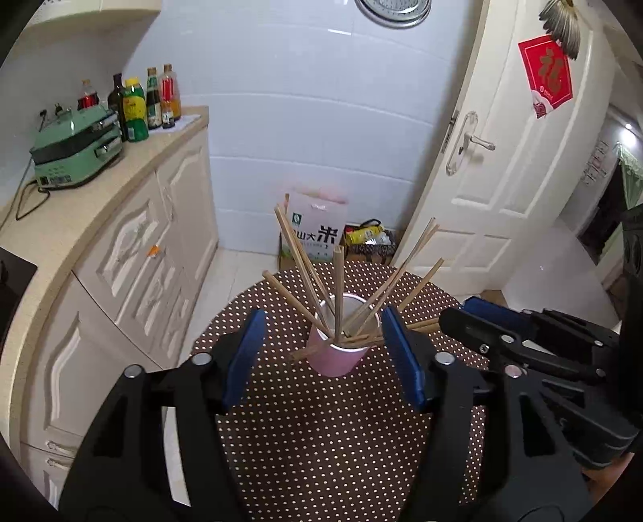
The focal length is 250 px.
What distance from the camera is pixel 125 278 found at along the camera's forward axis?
498 millimetres

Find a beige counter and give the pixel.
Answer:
[92,200]

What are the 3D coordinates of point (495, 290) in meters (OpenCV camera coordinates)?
(1.246, 0.308, 1.456)

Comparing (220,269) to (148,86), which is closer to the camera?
(148,86)

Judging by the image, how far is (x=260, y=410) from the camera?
10.70 inches

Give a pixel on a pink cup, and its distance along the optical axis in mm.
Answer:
(337, 359), 275 mm

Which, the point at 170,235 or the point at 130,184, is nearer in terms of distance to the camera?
the point at 130,184

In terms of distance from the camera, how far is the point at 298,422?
0.269 m

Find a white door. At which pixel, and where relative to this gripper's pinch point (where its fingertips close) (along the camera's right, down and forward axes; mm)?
[501,161], offset (700, -376, 610)

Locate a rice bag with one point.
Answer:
[317,229]

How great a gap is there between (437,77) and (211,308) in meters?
1.426

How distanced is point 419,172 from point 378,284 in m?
0.773

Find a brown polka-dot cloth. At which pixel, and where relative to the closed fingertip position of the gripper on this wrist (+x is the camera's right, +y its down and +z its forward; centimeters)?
[322, 441], offset (0.0, 21.9, 12.1)

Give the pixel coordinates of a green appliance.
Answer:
(76, 152)

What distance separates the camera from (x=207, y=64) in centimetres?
68.3

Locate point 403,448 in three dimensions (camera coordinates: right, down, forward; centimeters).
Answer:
(11.3, 28.2, 24.9)

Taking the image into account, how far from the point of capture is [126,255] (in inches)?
19.58

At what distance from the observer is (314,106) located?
838mm

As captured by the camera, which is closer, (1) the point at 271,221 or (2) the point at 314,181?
(2) the point at 314,181

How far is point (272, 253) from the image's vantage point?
1398 mm

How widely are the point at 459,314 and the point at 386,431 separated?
0.864ft

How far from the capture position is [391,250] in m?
1.160

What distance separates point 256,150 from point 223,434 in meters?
0.992
